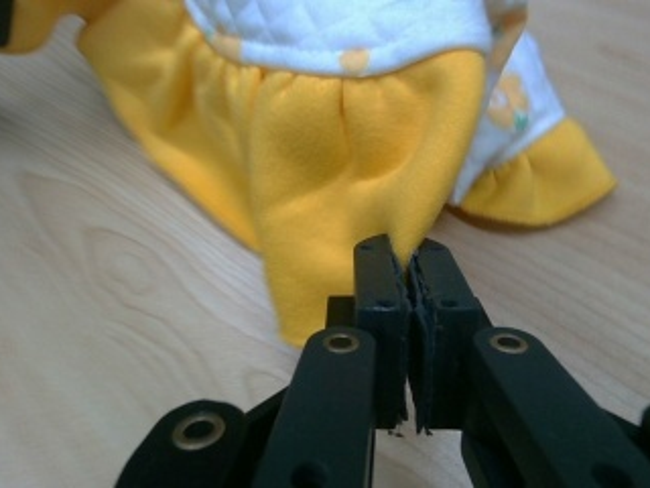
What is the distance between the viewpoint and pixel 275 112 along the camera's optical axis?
4.77 inches

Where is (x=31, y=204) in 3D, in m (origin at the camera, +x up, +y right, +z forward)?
(0.018, -0.130, 0.205)

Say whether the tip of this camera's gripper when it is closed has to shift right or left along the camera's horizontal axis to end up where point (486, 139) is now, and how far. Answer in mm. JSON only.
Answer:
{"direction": "right", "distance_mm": 42}

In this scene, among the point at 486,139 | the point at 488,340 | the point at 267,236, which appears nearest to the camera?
the point at 488,340

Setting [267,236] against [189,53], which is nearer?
[267,236]

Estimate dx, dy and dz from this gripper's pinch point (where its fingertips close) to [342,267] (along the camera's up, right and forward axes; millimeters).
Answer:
(0, -13, 11)

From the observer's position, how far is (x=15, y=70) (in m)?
0.27

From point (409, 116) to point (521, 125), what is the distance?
0.251 feet

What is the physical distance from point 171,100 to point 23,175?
88 millimetres

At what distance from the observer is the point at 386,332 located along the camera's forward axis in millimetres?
76

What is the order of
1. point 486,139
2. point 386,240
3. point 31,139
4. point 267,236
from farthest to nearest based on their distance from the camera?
1. point 31,139
2. point 486,139
3. point 267,236
4. point 386,240

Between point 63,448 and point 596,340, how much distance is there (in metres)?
0.17

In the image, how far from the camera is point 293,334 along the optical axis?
136 mm

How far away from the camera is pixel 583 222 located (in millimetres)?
158

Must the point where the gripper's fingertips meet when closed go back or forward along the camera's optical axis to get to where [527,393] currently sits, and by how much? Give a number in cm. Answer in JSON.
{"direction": "back", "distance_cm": 5.4}

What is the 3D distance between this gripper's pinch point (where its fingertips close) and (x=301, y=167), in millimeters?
40

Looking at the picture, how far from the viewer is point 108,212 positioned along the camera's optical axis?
19.6 cm

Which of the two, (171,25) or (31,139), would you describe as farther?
(31,139)

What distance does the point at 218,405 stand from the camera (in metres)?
0.06

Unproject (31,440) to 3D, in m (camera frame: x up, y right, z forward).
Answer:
(-0.062, -0.093, 0.147)

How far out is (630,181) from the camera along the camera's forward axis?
0.540 feet

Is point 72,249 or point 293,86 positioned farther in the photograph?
point 72,249

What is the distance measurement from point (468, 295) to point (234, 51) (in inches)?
4.59

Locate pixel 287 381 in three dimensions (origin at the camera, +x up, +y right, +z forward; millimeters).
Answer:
(-44, -12, 142)

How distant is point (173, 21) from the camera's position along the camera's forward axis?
173 mm

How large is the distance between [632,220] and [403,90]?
0.365 feet
